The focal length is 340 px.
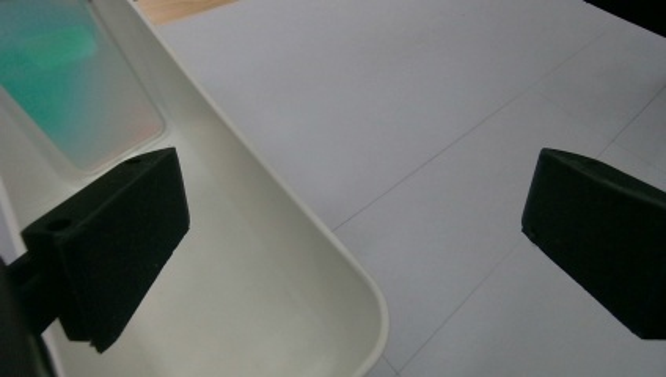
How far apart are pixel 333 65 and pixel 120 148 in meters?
0.210

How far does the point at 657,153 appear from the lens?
32.1cm

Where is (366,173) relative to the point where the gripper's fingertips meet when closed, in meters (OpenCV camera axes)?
(0.022, -0.008, 0.167)

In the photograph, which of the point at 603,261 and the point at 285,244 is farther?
the point at 285,244

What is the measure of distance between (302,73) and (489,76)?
19.9 cm

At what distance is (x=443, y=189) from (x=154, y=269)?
23.6cm

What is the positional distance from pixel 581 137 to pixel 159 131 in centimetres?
38.2

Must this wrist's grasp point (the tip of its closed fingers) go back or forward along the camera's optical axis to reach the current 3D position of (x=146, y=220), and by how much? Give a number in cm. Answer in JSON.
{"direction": "back", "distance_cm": 3.4}

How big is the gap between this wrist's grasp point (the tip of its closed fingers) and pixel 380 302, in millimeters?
49

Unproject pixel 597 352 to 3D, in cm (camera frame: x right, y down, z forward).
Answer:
(16.6, 10.3, 21.3)

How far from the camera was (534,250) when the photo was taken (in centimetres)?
25.0

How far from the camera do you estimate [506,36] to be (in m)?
0.411

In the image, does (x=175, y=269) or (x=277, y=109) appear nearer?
(x=175, y=269)

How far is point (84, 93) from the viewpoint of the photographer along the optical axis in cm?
24.9

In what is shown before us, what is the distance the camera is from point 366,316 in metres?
0.132

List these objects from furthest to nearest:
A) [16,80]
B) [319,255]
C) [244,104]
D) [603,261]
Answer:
1. [244,104]
2. [16,80]
3. [319,255]
4. [603,261]

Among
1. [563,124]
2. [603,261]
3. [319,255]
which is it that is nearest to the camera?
[603,261]

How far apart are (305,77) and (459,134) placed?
15.6 cm

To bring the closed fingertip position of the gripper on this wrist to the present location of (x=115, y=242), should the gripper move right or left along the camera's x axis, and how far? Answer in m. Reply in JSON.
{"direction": "left", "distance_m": 0.046}

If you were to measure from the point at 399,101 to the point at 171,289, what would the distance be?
0.250 meters

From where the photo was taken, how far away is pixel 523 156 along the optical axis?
11.90 inches

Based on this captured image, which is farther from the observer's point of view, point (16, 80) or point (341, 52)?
point (341, 52)

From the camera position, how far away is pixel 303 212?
0.466ft

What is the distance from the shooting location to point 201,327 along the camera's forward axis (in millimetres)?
198

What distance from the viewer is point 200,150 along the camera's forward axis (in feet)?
0.852

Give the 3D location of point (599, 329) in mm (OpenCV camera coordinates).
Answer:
(174, 92, 221)

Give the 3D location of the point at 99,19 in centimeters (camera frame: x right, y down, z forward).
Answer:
(-15.7, -11.4, 22.8)
